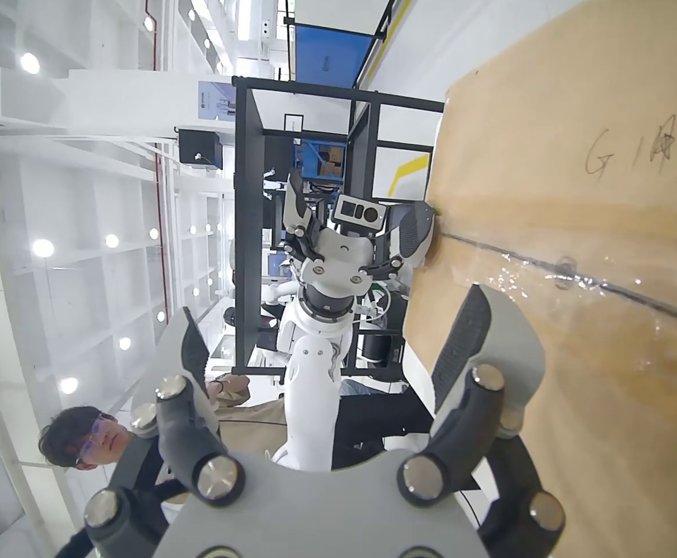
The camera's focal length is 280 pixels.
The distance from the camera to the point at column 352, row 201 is 0.326 m.
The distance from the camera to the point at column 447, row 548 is 0.047 m.
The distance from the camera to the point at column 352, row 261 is 0.262 m.
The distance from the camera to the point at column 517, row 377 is 0.077 m.
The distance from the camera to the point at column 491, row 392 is 0.072 m.
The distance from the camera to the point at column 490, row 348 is 0.079 m.
